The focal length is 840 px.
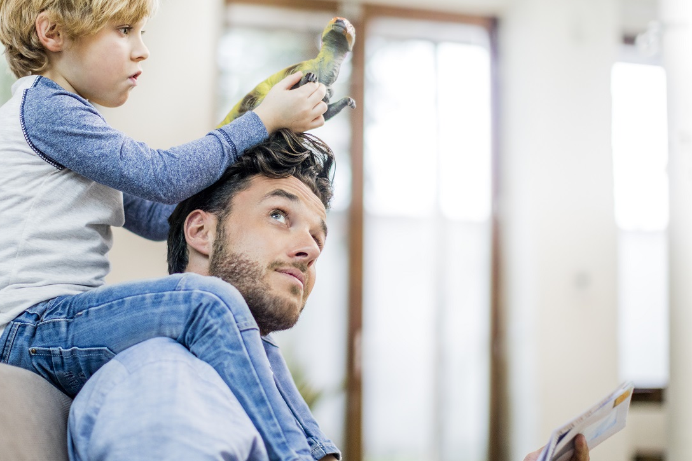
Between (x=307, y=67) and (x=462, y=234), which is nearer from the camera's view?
(x=307, y=67)

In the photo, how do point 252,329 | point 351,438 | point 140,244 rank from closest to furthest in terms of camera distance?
1. point 252,329
2. point 140,244
3. point 351,438

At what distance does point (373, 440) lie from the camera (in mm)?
5055

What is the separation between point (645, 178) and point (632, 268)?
60cm

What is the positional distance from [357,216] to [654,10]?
8.30ft

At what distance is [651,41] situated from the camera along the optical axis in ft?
10.0

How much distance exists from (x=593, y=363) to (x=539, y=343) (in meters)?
0.39

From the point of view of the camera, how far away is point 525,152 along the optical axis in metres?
5.24

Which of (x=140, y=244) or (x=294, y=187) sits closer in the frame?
(x=294, y=187)

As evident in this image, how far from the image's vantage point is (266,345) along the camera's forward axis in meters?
1.51

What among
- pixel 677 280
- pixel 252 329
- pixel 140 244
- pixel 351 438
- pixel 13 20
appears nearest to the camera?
pixel 252 329

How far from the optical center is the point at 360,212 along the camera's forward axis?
5.12m

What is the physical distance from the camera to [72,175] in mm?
1438

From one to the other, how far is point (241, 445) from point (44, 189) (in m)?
0.61

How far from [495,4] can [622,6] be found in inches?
36.2

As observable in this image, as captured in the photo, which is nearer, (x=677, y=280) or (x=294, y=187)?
(x=294, y=187)

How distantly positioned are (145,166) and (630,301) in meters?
4.76

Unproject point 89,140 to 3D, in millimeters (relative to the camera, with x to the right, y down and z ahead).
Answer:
(-427, -151, 1378)

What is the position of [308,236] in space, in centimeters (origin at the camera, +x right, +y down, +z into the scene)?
(-7, 1, 149)

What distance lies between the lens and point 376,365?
512cm

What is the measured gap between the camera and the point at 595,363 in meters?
5.22

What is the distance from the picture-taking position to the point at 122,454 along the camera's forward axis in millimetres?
998

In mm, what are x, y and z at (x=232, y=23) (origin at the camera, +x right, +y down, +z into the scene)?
(-689, -1254, 5064)
